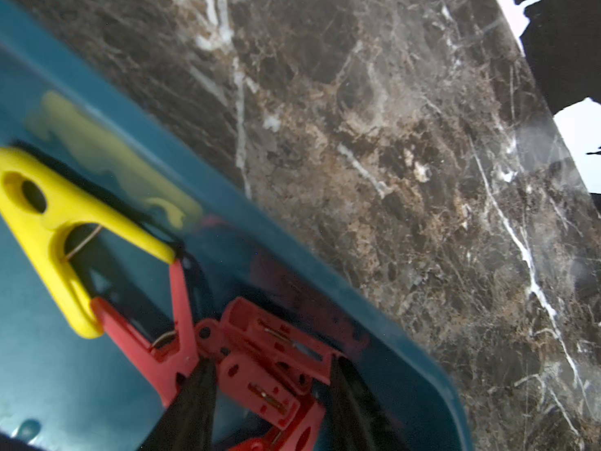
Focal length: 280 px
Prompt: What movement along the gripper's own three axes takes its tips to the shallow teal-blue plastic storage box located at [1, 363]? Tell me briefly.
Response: 3.3 inches left, 0.5 inches up and 0.3 inches back, gripper frame.

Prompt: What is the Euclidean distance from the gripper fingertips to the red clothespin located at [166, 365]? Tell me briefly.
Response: 1.4 inches in a straight line.

